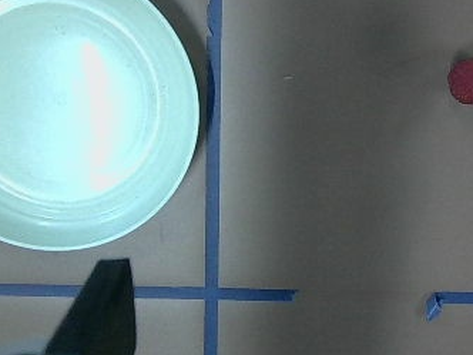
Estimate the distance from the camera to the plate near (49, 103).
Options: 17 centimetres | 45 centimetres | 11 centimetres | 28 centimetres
45 centimetres

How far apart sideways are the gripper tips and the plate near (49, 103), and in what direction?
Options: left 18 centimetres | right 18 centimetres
left 18 centimetres

